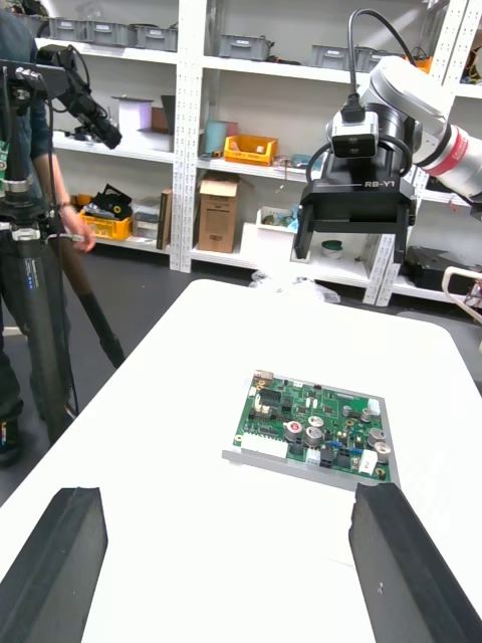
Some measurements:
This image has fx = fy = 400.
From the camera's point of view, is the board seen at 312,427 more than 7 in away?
yes
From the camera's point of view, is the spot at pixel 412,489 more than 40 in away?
no
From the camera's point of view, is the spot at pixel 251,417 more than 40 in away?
no
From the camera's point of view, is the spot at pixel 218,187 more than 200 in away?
no
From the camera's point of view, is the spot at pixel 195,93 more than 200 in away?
no
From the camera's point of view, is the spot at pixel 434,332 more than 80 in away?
no
